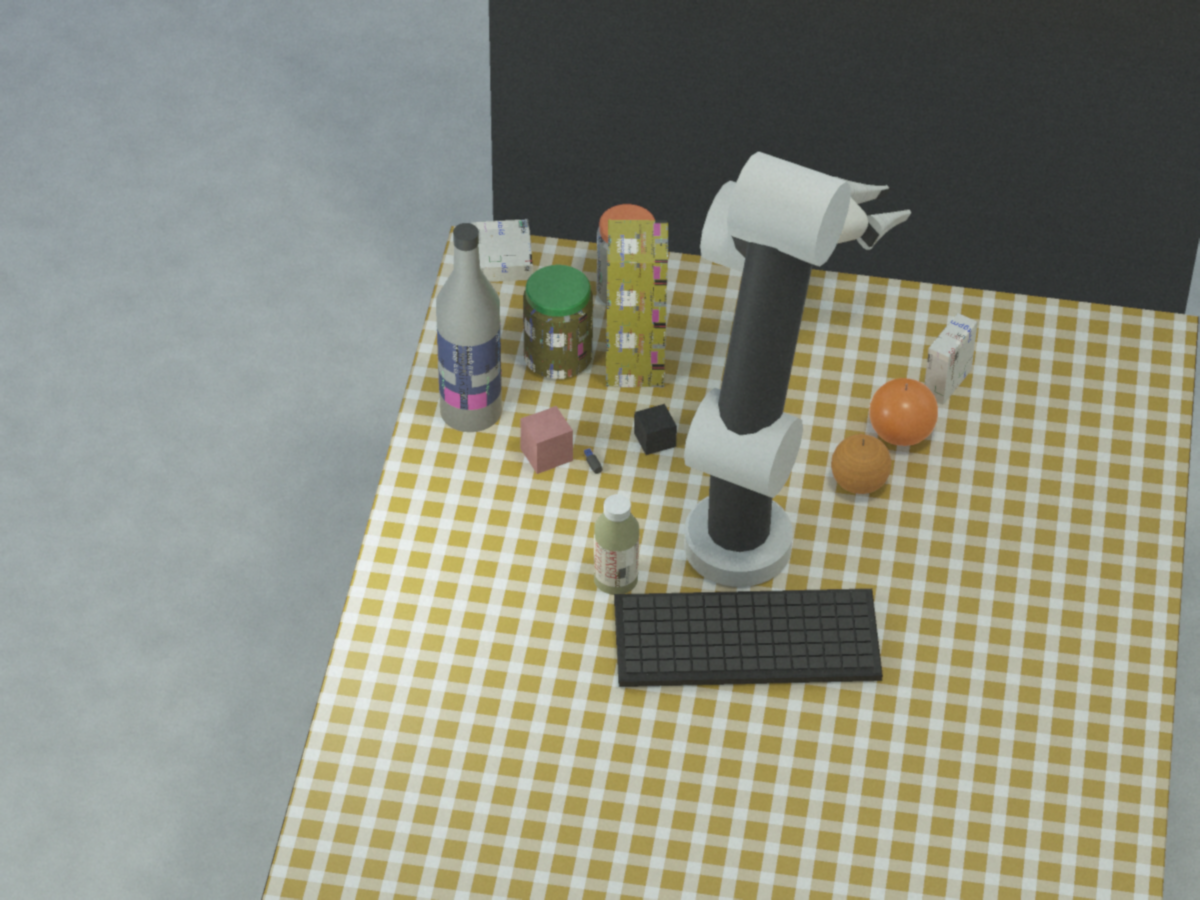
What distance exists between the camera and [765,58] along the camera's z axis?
4.471 m

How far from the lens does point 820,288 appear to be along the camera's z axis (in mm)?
4266

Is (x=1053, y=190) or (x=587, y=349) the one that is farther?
(x=1053, y=190)

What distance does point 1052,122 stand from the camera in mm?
4471

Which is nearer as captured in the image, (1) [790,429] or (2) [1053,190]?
(1) [790,429]

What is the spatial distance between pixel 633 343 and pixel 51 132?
166.6cm

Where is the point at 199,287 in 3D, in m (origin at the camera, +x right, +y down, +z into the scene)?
(-0.617, -0.250, 5.184)

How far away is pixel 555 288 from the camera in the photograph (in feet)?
13.405

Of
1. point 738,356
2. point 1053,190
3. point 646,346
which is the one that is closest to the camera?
point 738,356

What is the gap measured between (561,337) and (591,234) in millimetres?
690

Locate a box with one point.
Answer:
[505, 250]

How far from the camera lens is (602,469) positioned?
404.5 centimetres

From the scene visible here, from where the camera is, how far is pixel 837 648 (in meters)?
3.847

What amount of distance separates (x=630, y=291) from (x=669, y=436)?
0.601 ft

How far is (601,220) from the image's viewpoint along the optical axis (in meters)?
4.170

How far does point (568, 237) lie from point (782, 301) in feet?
3.654

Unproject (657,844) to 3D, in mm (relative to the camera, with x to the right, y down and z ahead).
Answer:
(63, 431, 3680)

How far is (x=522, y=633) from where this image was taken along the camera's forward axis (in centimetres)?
387.9
